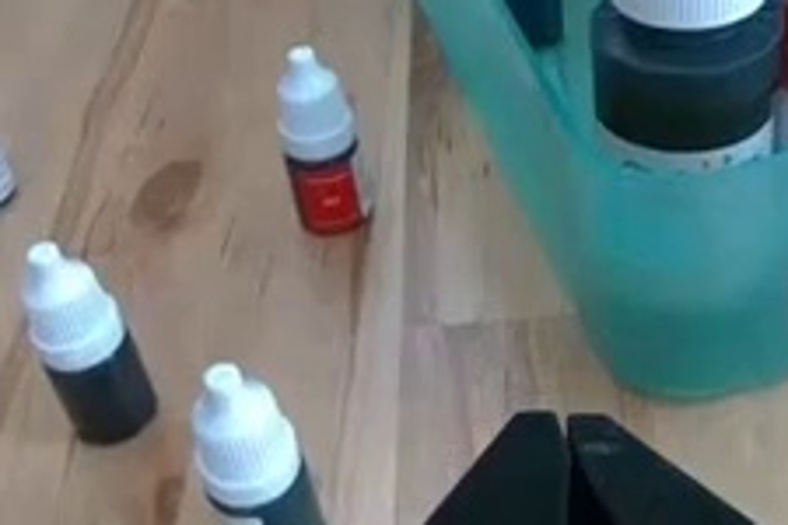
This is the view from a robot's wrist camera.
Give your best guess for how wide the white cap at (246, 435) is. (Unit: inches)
Probably around 0.7 in.

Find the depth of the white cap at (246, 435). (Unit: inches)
I'd say 7.7 in.

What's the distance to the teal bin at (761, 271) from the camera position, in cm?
It's roughly 20.8 cm from the lens.

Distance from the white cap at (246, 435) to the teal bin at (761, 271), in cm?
Roughly 9.6 cm.

